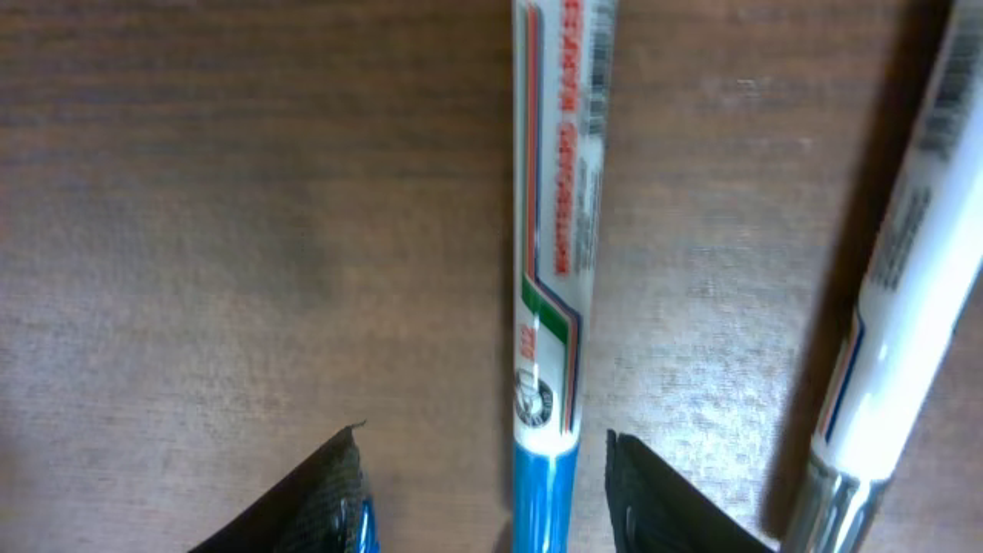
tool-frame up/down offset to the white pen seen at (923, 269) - up: 0.037 meters
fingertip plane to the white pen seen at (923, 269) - 0.007 meters
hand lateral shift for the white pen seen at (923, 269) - right: 0.075 meters
